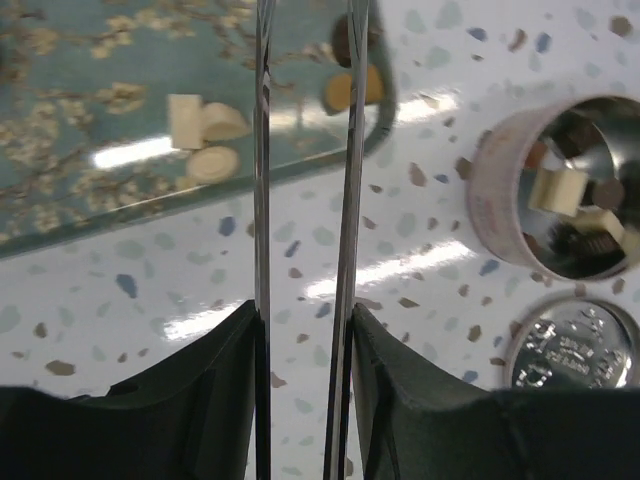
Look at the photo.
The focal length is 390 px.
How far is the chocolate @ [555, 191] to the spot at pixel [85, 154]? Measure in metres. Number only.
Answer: 0.360
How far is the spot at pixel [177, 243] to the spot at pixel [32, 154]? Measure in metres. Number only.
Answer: 0.114
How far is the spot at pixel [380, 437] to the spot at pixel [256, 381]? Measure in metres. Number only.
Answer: 0.066
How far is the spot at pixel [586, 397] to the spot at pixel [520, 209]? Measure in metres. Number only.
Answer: 0.329
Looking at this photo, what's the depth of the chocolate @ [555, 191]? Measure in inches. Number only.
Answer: 12.3
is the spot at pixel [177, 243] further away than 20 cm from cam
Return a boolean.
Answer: True
